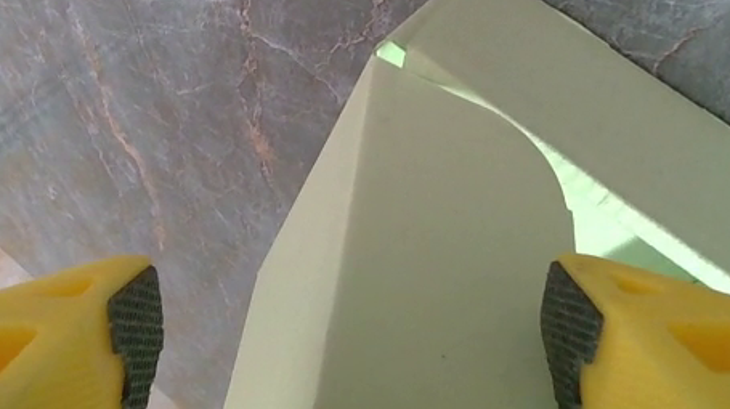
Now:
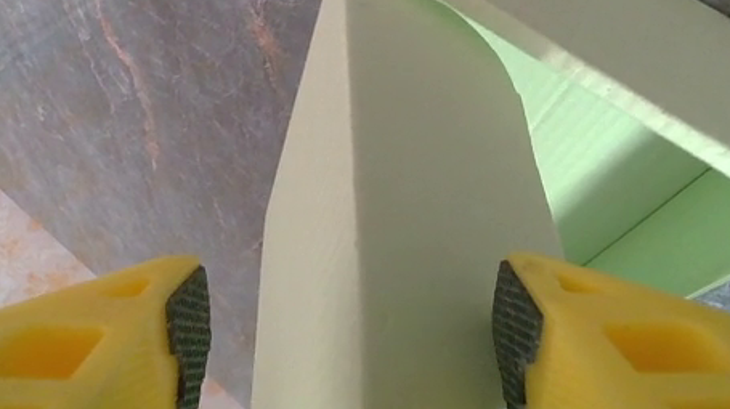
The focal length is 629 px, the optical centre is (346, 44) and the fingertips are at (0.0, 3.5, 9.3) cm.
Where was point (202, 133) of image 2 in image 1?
[206, 222]
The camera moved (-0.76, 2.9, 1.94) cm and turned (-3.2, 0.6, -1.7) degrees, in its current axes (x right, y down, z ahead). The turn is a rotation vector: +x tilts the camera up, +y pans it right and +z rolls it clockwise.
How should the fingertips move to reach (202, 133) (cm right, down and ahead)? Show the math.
Match in image 1: (206, 222)
Lens distortion: small
With the camera's turn undone = (206, 222) rotated by (3.2, -0.6, 1.7) degrees = (196, 181)
Disparity in y = 181 - 133 = 48 px
Pixels from centre = 181 - 44 = 137 px
Depth = (focal length * move down - pixels from centre * move ahead) / disparity = (629 * 2.9 - 137 * 1.94) / 48 = (1824.1 - 265.78) / 48 = 1558.32 / 48 = 32.5 cm
Right of the camera = (x - centre x) * depth / focal length = (202 - 346) * 32.5 / 629 = -7.4 cm
Down from the camera = (y - centre y) * depth / focal length = (133 - 44) * 32.5 / 629 = 4.6 cm
Offset = (right, down, depth) - fingertips = (-7.4, 4.6, 32.5) - (0.0, 3.5, 9.3) = (-7.4, 1.1, 23.2) cm
If I closed now, would that point be between the fingertips? no
